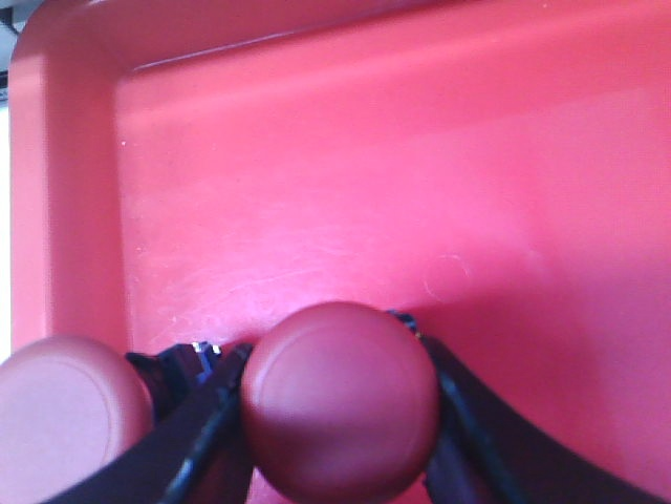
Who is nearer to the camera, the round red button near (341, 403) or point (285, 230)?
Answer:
Pretty sure it's the round red button near (341, 403).
